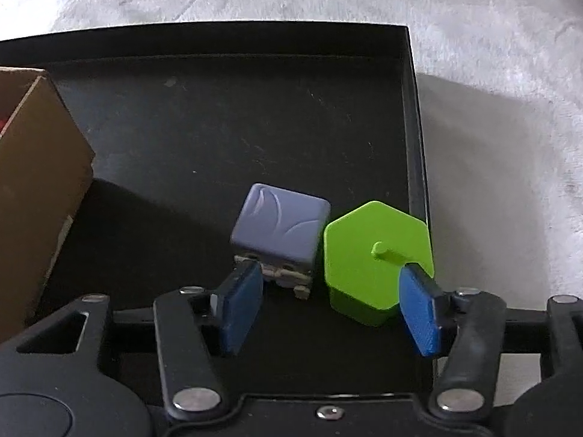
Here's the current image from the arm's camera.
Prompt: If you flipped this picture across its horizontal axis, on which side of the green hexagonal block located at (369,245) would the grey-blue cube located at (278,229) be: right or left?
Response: left

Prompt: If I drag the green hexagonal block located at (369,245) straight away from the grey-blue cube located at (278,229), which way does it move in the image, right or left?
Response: right

